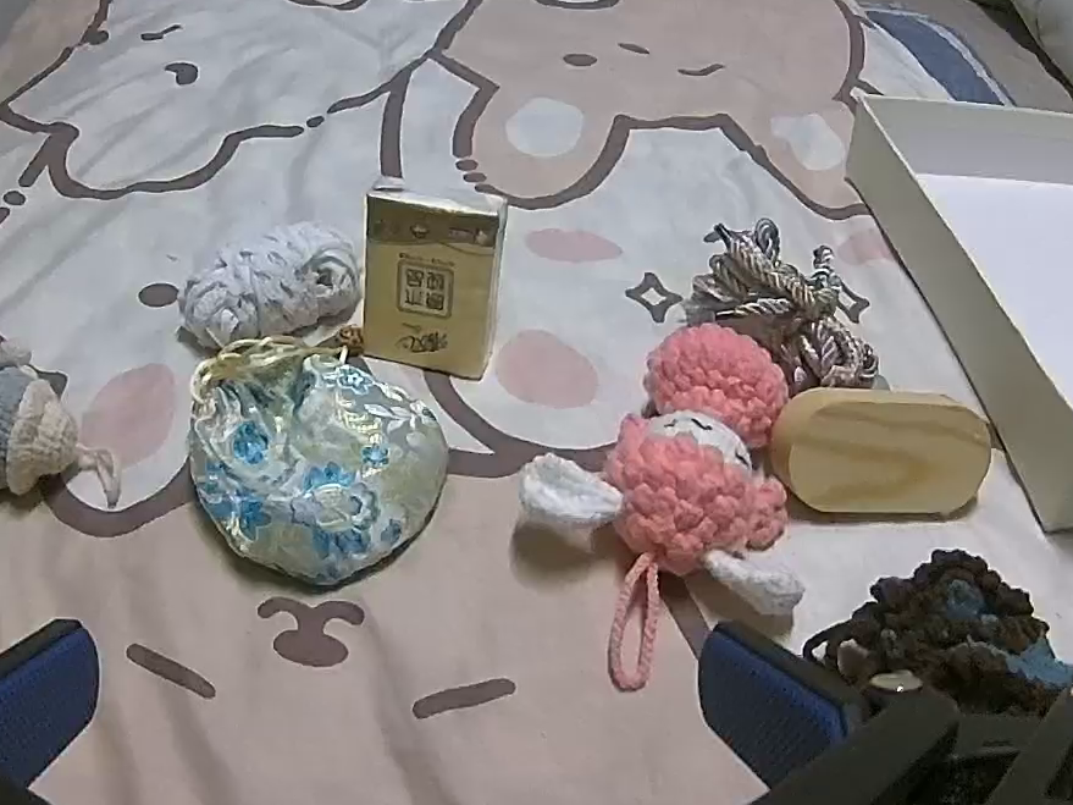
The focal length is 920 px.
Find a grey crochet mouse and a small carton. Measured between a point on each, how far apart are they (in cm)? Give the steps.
Grey crochet mouse: pixel (4, 431), depth ~ 31.9 cm
Small carton: pixel (431, 249), depth ~ 35.3 cm
Difference in the image plane ~ 17.5 cm
Depth difference = 35.3 - 31.9 = 3.4 cm
Total distance = sqrt(difference in the image plane**2 + depth difference**2) = sqrt(17.5**2 + 3.4**2) = 17.8 cm
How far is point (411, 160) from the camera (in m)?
0.505
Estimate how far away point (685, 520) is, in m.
0.285
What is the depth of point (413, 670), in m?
0.286
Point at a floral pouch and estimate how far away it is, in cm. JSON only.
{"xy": [315, 464], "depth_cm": 31.5}
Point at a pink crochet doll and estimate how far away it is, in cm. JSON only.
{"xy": [681, 492], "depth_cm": 28.6}
